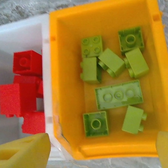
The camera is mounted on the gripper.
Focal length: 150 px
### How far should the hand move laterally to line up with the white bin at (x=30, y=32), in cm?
9.2 left

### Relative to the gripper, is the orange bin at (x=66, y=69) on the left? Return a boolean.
True

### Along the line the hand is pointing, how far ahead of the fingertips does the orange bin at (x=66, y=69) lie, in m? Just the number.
0.094

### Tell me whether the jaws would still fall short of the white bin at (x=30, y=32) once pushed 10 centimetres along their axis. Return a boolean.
True

